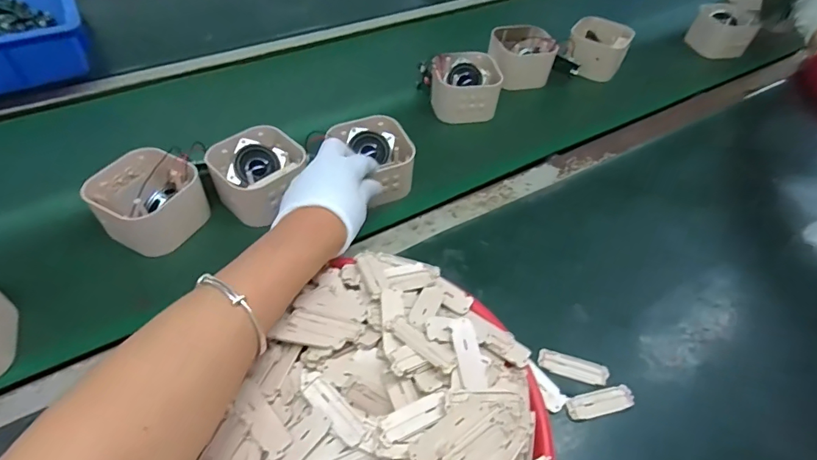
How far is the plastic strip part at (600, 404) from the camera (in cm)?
38.3
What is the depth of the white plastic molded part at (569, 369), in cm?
40.4
